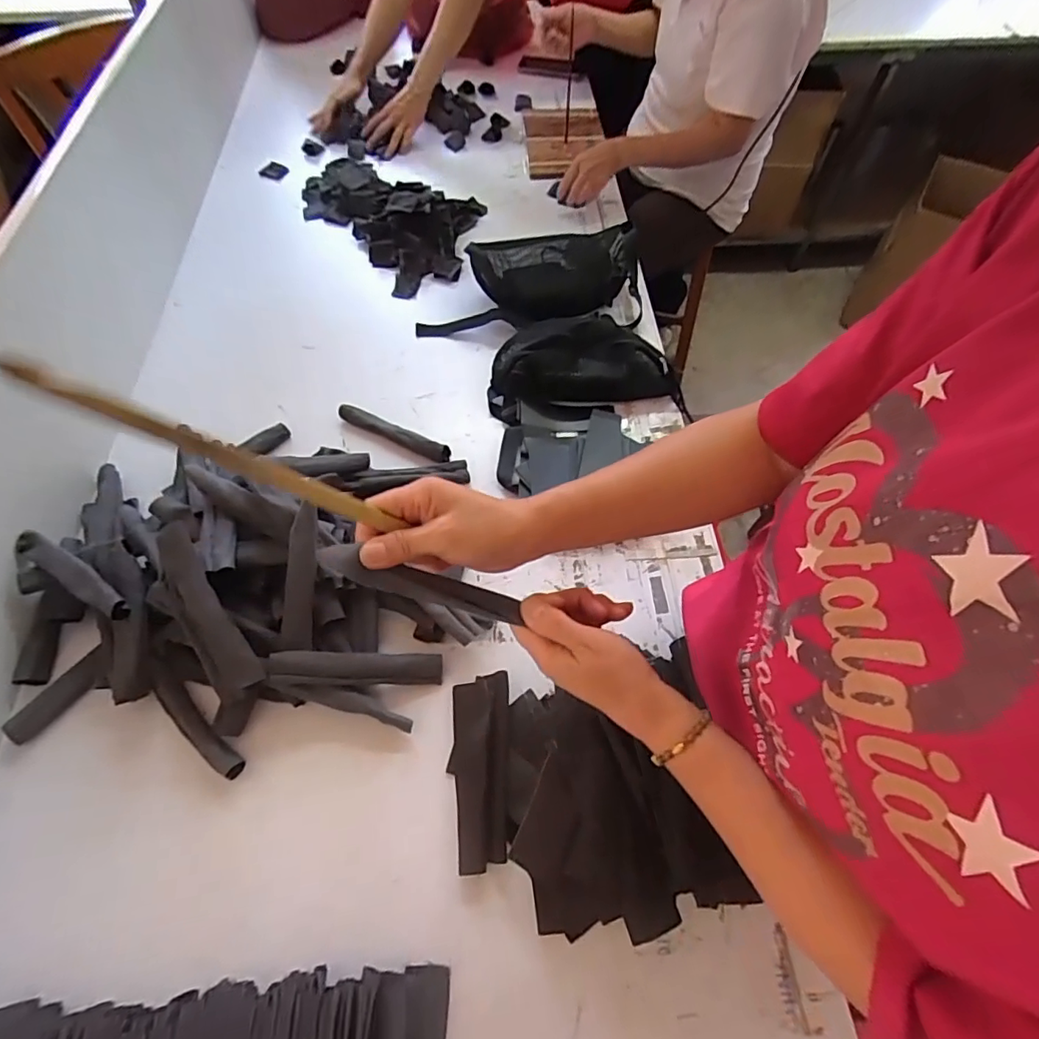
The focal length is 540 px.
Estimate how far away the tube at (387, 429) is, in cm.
81.7
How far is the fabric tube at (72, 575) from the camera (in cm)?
61.5
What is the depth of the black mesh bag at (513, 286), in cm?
94.2
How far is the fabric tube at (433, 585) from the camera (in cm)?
39.2
